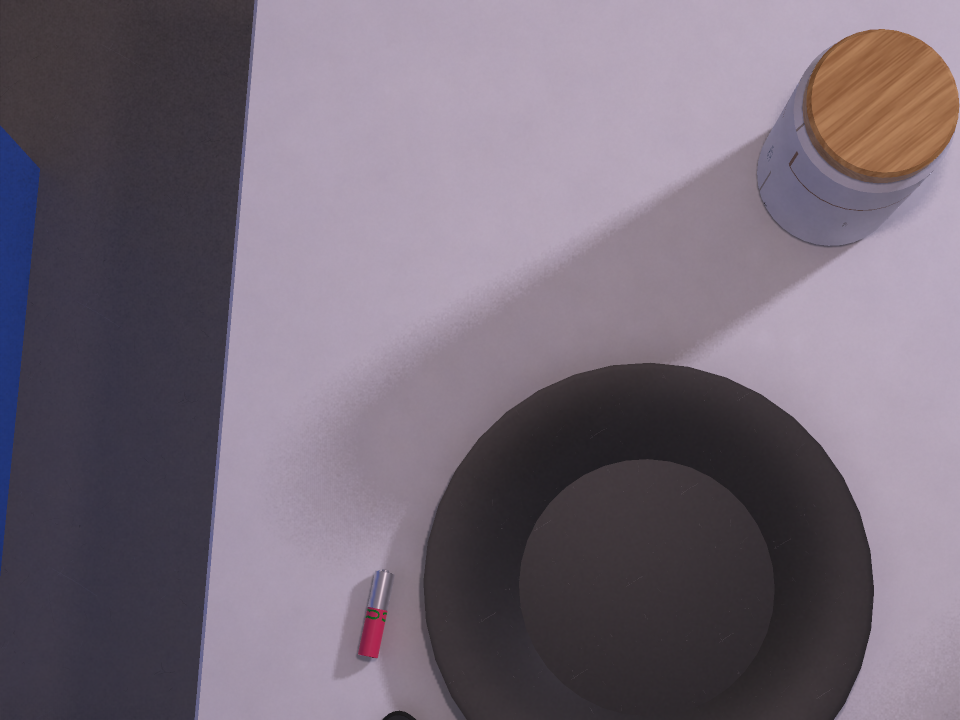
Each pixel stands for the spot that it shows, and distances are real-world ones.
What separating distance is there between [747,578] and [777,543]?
24mm

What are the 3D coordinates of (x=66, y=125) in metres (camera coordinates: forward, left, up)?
(1.717, 0.352, 0.200)

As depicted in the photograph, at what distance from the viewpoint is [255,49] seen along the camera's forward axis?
108.1 cm

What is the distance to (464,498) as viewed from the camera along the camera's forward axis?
1.03 m

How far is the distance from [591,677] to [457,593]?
8.1cm

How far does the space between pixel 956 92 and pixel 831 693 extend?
0.31 meters

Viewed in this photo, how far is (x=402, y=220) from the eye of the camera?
42.06 inches

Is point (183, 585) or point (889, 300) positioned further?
point (183, 585)

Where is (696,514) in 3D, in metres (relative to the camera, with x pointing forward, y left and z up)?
(1.042, -0.112, -0.080)

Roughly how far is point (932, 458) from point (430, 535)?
26.5cm

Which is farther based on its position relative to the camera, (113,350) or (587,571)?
(113,350)

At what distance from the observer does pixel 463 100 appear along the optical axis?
107.7cm

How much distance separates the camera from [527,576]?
103.8 cm

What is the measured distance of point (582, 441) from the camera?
3.419 ft

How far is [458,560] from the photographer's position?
103.0 cm

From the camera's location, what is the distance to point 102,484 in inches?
65.89

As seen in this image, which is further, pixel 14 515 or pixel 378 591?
pixel 14 515
